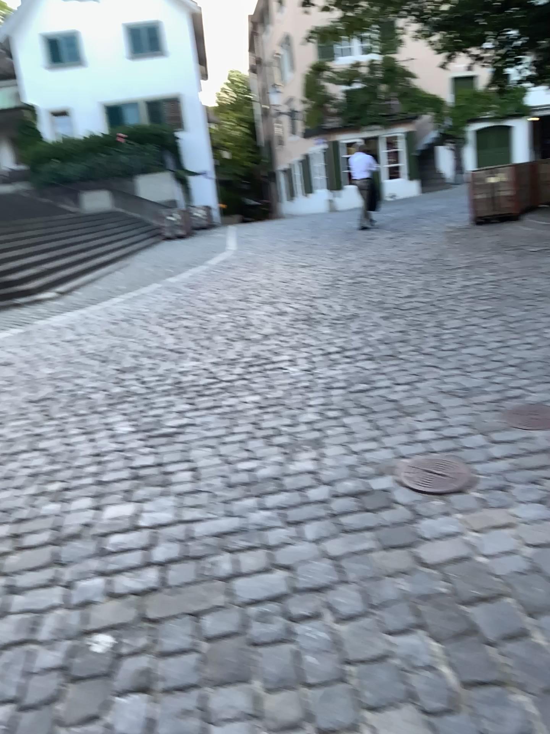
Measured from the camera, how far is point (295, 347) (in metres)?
4.78

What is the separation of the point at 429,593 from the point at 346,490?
722mm

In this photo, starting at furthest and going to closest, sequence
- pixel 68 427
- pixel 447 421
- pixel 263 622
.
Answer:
pixel 68 427, pixel 447 421, pixel 263 622

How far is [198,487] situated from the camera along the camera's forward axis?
108 inches

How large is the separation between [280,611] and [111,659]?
51cm

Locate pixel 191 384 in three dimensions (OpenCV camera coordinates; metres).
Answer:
(-0.57, 0.17, 4.22)

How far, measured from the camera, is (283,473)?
9.10 ft

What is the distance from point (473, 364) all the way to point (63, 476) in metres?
2.51

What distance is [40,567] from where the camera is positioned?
2246mm

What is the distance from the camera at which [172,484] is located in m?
2.79

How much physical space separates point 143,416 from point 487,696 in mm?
2645

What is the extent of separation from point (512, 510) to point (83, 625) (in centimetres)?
155

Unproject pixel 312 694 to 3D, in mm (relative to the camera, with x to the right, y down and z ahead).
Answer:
(99, 861, 1570)

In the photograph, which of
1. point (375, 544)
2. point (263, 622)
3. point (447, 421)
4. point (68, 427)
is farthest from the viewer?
point (68, 427)

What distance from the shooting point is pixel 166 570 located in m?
2.14

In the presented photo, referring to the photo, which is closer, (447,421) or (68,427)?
(447,421)

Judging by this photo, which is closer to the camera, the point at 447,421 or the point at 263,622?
the point at 263,622

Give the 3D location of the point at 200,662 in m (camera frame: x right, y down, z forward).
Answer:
(-0.21, 0.85, 1.71)

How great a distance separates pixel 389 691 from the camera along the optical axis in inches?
60.5

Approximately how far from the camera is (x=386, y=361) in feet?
13.6

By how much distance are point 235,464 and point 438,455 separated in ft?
3.10

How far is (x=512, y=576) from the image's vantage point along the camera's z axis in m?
1.92
